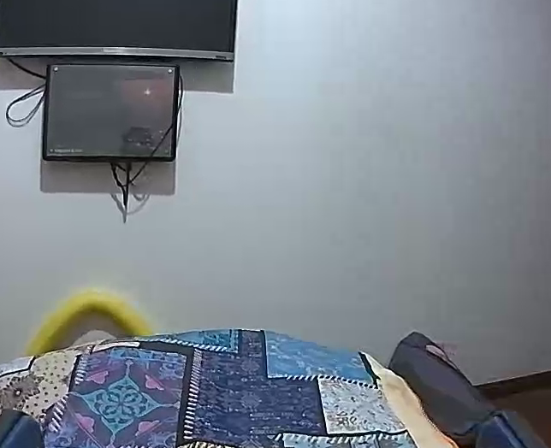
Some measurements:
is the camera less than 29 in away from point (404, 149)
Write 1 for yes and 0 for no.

0

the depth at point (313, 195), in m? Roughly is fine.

around 1.74 m

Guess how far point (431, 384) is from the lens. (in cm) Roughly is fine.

around 172 cm

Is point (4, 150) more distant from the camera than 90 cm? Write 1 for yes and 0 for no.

1

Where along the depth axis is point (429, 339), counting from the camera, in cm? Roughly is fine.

around 188 cm

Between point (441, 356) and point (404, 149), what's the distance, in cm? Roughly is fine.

around 77 cm

